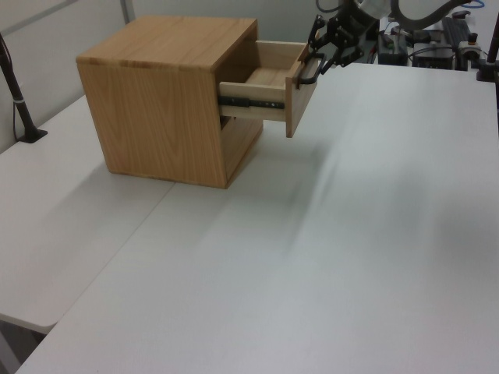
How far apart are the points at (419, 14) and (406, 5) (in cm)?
2.8
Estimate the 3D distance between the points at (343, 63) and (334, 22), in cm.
10.1
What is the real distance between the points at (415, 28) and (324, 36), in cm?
25.0
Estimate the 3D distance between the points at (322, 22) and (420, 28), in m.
0.244
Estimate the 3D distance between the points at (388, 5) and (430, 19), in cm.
14.2
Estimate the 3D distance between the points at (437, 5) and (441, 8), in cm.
0.9
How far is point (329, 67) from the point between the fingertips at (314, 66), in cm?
3.7
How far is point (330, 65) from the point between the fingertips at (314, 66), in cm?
4.0
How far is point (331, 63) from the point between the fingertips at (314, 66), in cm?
4.4
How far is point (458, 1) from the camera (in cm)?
83.1
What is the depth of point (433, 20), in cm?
86.3
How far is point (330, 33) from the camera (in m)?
1.064
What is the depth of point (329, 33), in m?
1.063
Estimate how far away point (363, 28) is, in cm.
102.2
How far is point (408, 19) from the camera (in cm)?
87.1
